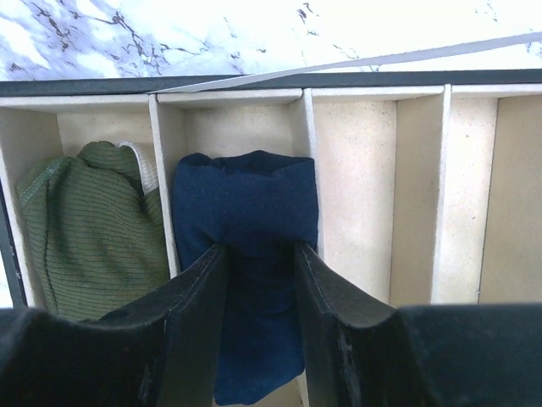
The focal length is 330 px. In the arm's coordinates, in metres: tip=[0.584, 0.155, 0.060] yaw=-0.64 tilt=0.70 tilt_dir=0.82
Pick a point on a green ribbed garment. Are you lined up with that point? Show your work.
Green ribbed garment: at (96, 231)
Going straight down, the gripper lands at: (259, 249)
Error right in the picture ≈ -0.066 m
Error up in the picture ≈ 0.012 m
Picture right, in the arm's axes = (cos(yaw), sin(yaw)) = (cos(-0.64), sin(-0.64)) = (0.802, -0.597)
Picture up, in the arm's axes = (-sin(yaw), cos(yaw)) = (0.597, 0.802)
Move = error right × picture right + error up × picture up = -0.066 × (0.802, -0.597) + 0.012 × (0.597, 0.802) = (-0.046, 0.049) m
Target = tip + move = (0.584, 0.155) + (-0.046, 0.049) = (0.538, 0.204) m
Distance to move = √((-0.046)² + 0.049²) = 0.067 m
Lined up (within 0.02 m)? 0.067 ≥ 0.02, so no
